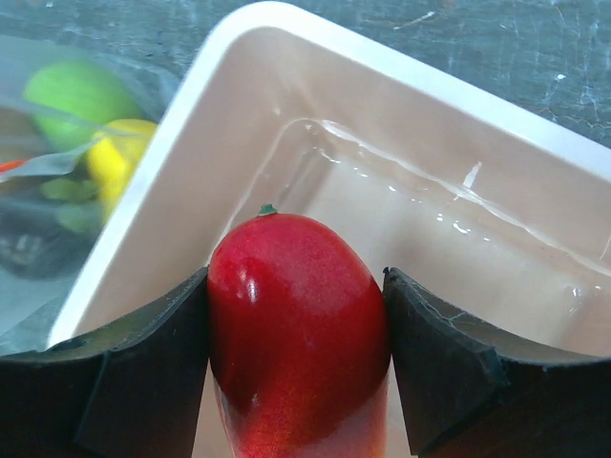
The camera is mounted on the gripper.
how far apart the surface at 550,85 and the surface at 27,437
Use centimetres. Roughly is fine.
The Euclidean distance from the surface at 550,85 to the surface at 27,437 measures 35 centimeters.

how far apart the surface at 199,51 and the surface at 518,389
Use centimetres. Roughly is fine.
The Euclidean distance from the surface at 199,51 to the surface at 518,389 measures 35 centimeters.

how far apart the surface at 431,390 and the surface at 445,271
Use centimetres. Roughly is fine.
The Euclidean distance from the surface at 431,390 to the surface at 445,271 measures 21 centimeters.

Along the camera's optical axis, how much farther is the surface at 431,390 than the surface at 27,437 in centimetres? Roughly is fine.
Relative to the camera, the surface at 431,390 is deeper than the surface at 27,437 by 4 centimeters.

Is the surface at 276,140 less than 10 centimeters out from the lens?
No

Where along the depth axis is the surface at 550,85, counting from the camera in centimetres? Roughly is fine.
Judging by eye, the surface at 550,85 is 28 centimeters from the camera.

